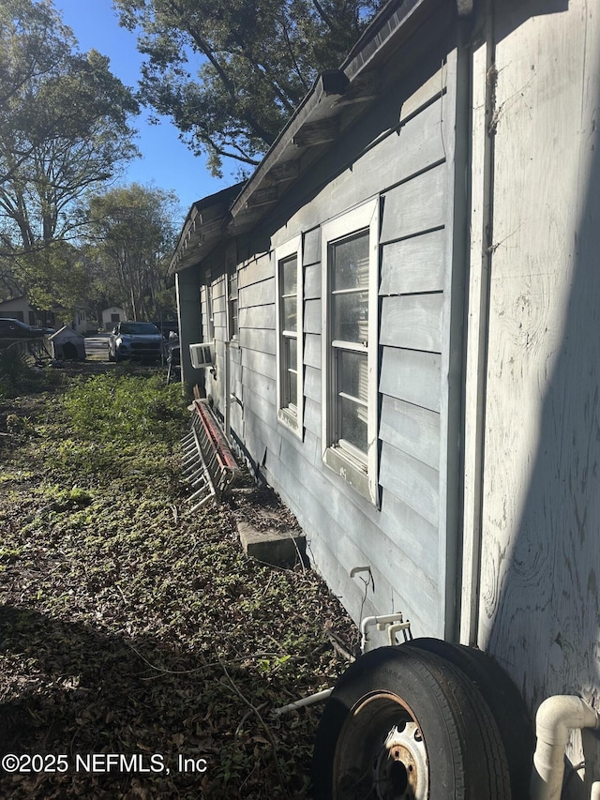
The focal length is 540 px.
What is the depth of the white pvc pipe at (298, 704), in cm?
272.1
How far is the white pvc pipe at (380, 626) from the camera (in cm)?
261.1
